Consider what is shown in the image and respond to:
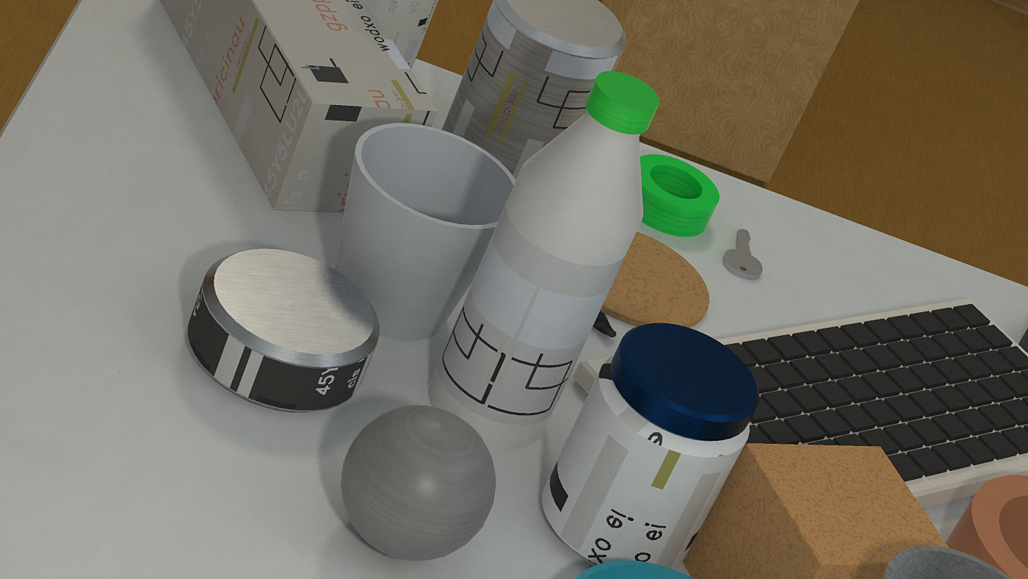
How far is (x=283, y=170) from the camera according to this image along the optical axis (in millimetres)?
1201

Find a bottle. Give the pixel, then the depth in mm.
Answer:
[548, 270], 1059 mm

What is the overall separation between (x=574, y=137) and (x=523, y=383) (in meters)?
0.122

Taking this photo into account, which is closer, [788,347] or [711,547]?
[711,547]

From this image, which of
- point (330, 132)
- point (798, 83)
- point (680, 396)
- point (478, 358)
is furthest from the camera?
point (798, 83)

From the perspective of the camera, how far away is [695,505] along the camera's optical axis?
105.0 cm

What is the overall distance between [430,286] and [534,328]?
7.8 centimetres

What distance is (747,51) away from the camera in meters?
3.125

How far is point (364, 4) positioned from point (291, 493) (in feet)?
1.117

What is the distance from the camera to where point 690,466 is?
3.382 feet

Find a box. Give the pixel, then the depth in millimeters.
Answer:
(809, 516), 1026 millimeters

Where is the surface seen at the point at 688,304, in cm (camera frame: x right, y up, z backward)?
(9.4, -0.8, -127.1)

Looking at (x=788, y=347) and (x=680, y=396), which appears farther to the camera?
(x=788, y=347)

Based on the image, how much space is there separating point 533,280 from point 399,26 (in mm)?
298

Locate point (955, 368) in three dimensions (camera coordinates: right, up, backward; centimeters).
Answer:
(24.0, -4.3, -129.0)

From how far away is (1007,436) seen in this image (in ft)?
4.109

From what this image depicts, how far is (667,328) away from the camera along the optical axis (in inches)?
41.88

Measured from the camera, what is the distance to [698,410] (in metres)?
1.020

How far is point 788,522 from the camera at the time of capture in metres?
1.024
